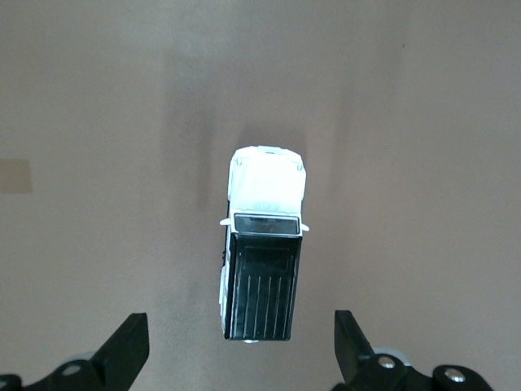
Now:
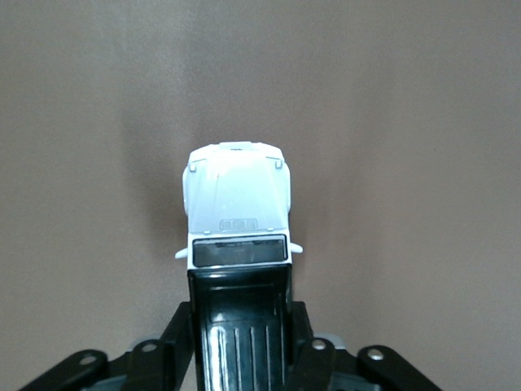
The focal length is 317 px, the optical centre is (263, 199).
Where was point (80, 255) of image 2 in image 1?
[152, 216]
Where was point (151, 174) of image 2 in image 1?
[211, 162]
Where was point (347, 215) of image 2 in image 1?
[352, 208]
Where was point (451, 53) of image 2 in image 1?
[444, 95]
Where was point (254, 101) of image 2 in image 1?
[294, 116]
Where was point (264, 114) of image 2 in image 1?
[300, 126]
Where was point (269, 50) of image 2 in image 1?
[310, 79]
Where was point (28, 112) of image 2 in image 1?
[129, 107]
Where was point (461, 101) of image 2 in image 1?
[448, 131]
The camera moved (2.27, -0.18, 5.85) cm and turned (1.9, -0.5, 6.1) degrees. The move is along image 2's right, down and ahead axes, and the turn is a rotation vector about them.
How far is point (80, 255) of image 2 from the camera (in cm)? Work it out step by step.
In image 1: (152, 216)
Lens distortion: small
Without the rotation = (152, 216) rotated by (-1.9, 0.5, -6.1) degrees = (158, 238)
Disparity in x = 158 - 80 = 78 px
Pixels from centre = 158 - 263 = -105 px
Depth = (focal length × move right - pixels from centre × move ahead) / disparity = (317 × 2.27 - (-105) × 5.85) / 78 = (719.59 - (-614.25)) / 78 = 1333.84 / 78 = 17.1 cm
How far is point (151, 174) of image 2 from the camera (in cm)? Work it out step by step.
In image 1: (211, 162)
Lens distortion: small
Without the rotation = (211, 162) rotated by (-1.9, 0.5, -6.1) degrees = (211, 178)
Disparity in x = 211 - 151 = 60 px
Pixels from centre = 211 - 263 = -52 px
Depth = (focal length × move right - pixels from centre × move ahead) / disparity = (317 × 2.27 - (-52) × 5.85) / 60 = (719.59 - (-304.2)) / 60 = 1023.79 / 60 = 17.1 cm
